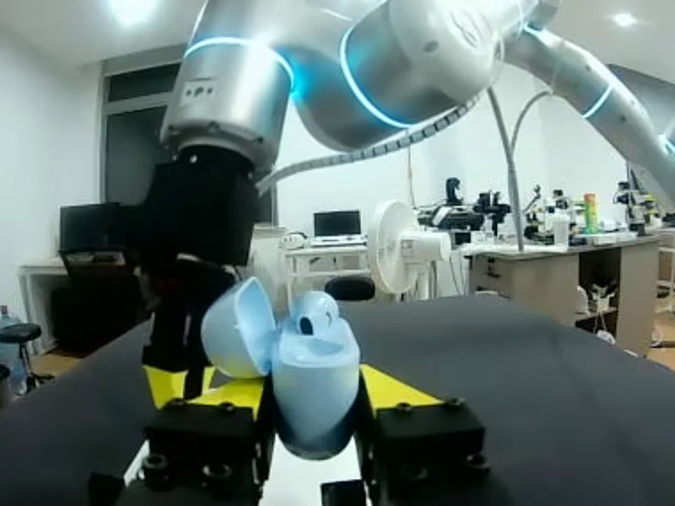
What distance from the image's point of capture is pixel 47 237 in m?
2.176

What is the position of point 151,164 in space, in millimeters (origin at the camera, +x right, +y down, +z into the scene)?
(-1553, -733, 2799)

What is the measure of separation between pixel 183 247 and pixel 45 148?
9.567 feet

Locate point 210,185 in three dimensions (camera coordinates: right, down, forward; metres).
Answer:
(-0.086, -0.045, 0.241)

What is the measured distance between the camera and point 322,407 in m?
0.099

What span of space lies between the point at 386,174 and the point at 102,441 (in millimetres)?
2752

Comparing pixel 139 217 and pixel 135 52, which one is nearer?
pixel 139 217

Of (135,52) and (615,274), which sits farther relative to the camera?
(135,52)

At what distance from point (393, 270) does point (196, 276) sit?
1070mm

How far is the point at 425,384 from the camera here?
34.9 centimetres

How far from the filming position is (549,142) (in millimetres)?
2702

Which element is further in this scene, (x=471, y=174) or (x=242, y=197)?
(x=471, y=174)

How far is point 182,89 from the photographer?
24.8cm

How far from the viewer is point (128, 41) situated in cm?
225.9

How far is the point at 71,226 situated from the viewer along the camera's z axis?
223.3 cm

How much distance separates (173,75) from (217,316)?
335.0 cm

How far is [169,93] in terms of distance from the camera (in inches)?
108.29
